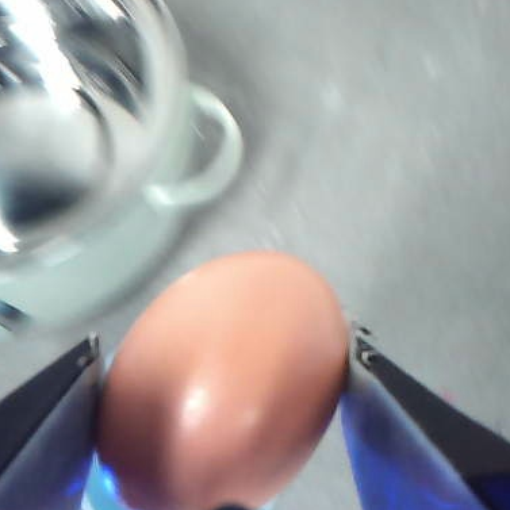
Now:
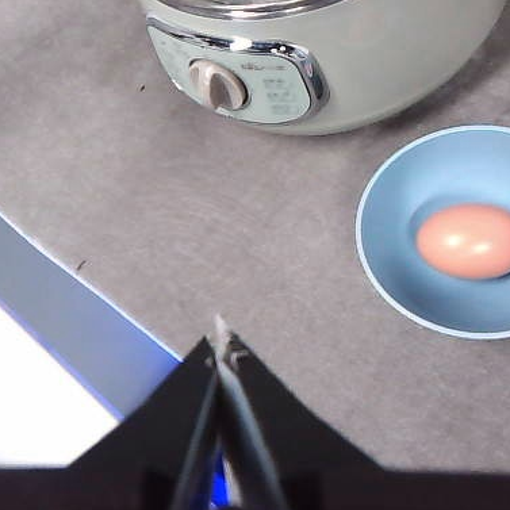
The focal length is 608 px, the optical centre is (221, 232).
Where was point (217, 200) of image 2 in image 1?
out of view
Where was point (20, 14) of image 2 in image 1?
out of view
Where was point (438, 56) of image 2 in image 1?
[134, 266]
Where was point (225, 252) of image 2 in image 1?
out of view
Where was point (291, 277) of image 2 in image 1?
hidden
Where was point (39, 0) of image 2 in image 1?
out of view
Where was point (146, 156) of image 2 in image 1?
out of view
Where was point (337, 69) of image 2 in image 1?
[35, 305]
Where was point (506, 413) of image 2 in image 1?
out of view
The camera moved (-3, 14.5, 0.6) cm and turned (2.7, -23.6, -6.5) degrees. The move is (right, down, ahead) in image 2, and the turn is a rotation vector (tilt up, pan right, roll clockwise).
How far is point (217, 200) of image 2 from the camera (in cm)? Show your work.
Same point in image 1: out of view, so can't triangulate
Estimated depth ≈ 44.1 cm
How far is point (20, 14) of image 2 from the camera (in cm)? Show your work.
Same point in image 1: out of view, so can't triangulate
Estimated depth ≈ 59.1 cm
